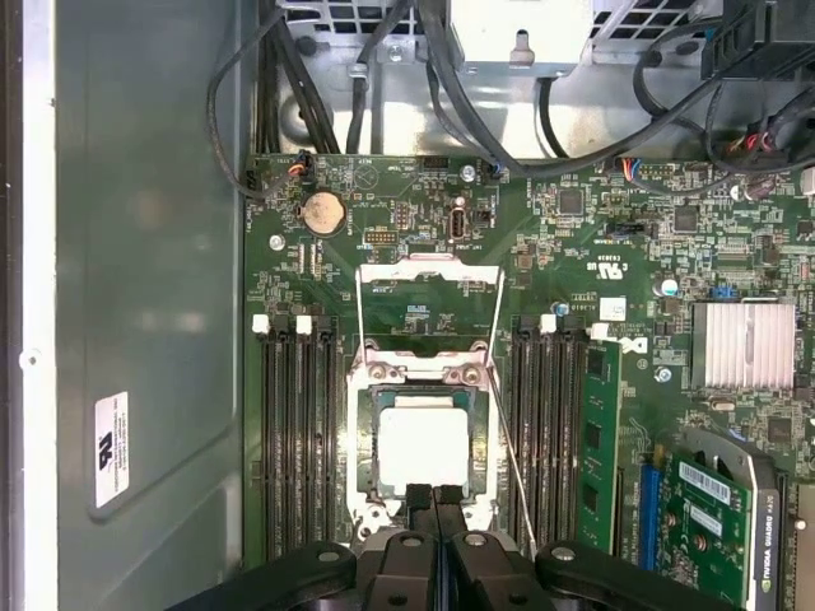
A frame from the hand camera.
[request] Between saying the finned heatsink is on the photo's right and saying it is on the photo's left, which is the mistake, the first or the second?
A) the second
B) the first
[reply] A
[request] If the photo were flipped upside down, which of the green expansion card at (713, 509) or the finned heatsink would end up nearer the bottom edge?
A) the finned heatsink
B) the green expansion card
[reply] A
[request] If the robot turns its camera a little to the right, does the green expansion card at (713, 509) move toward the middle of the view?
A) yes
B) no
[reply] A
